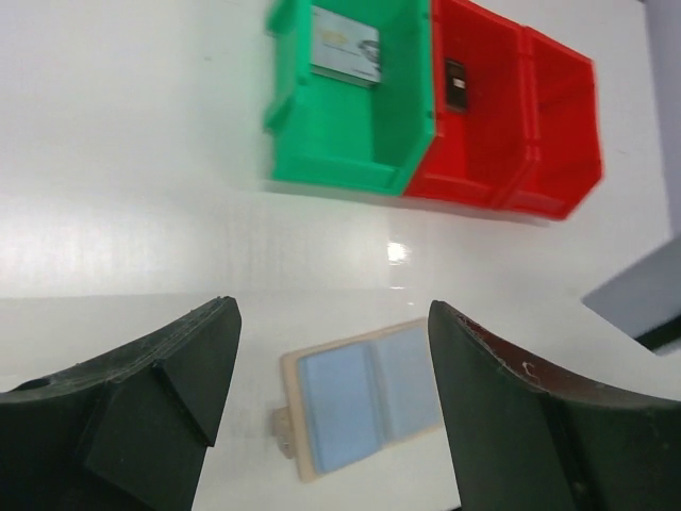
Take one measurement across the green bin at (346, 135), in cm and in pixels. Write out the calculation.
Physical size ≈ 12.8 cm
Opposite edges: (275, 97), (433, 97)
Size in the image = 433 - 275 = 158 px
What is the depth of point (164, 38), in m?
0.317
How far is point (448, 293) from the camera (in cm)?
42.9
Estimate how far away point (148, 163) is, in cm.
30.3
